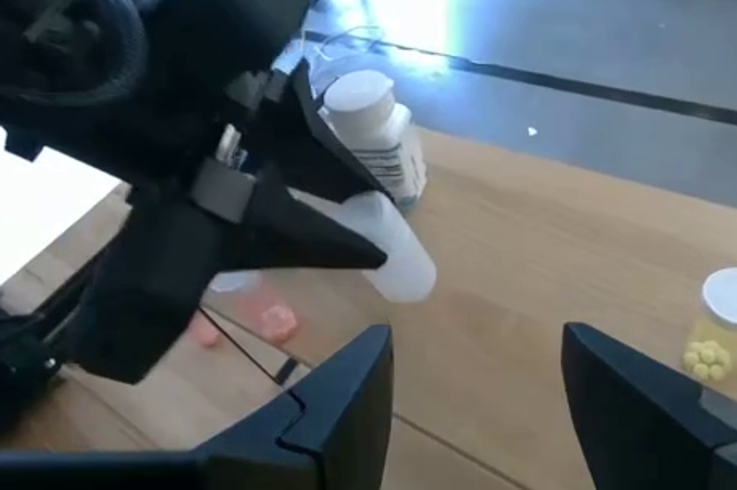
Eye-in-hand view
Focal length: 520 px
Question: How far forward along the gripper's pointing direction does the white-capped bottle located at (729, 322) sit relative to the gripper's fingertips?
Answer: 0.081 meters

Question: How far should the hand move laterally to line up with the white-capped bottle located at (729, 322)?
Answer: 0.102 meters to the right

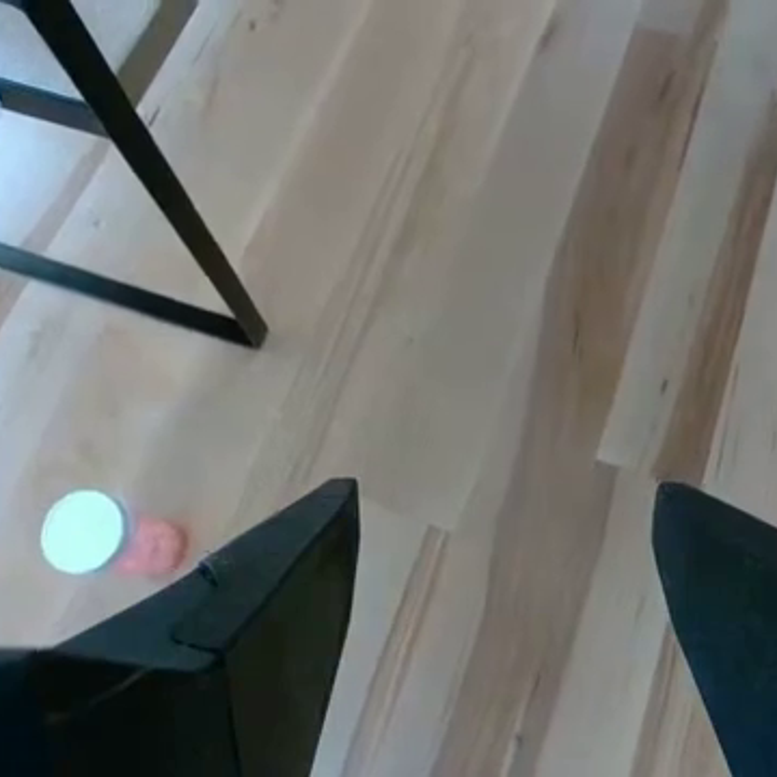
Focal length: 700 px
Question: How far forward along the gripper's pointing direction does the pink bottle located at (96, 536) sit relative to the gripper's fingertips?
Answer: 0.149 meters

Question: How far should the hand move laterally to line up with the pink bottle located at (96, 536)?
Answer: 0.157 meters to the left

